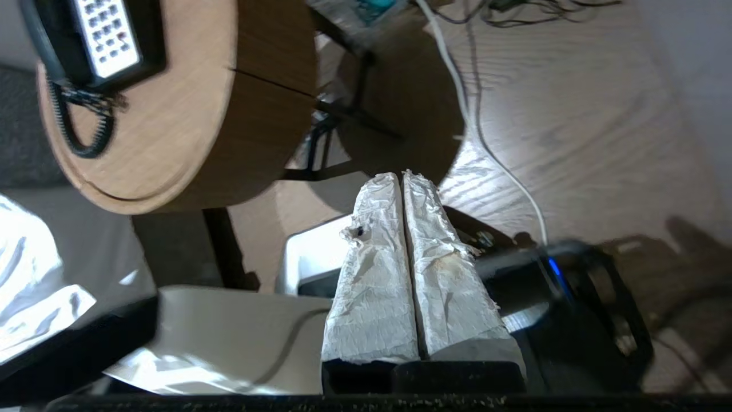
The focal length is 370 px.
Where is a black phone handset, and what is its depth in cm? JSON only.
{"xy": [98, 39], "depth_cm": 41.3}
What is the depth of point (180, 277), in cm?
96.1
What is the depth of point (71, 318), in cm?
69.0
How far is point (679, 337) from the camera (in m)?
0.716
